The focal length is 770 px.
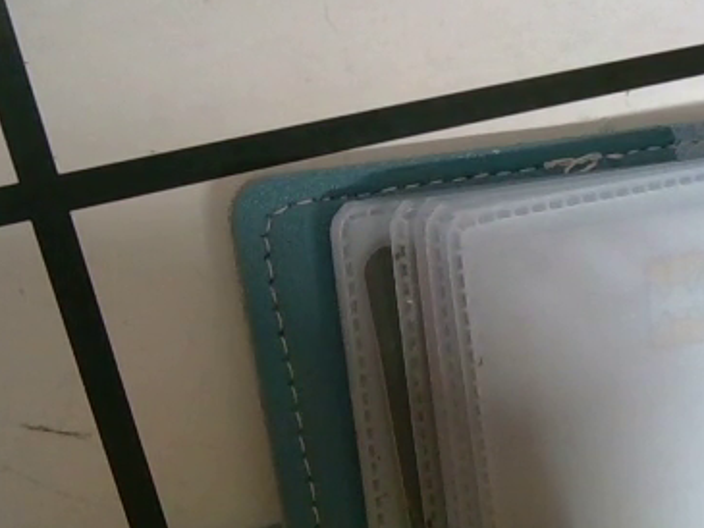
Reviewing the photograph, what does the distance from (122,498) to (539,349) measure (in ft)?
0.166

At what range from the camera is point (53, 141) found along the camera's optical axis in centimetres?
8.4

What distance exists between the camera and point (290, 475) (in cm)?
8.7

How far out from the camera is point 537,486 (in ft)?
0.281

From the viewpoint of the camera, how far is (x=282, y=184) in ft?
0.289

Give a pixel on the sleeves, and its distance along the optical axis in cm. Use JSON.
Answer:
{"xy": [436, 482], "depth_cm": 8.5}

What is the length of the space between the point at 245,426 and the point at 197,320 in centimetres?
1.4

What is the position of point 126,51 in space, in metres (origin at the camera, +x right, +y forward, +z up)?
(-0.024, 0.085, 0.023)

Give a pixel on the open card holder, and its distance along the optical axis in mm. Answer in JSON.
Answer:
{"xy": [292, 424], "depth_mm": 87}

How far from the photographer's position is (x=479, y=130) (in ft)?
0.311

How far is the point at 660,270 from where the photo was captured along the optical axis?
87mm

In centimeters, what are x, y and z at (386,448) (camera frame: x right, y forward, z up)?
(0.4, 8.6, -2.1)

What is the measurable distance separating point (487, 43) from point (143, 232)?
0.046 meters

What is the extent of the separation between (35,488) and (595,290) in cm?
6.6

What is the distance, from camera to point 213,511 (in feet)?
0.298

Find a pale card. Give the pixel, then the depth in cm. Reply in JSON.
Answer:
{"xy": [658, 405], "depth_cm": 8.8}

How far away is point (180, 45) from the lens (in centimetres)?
8.6
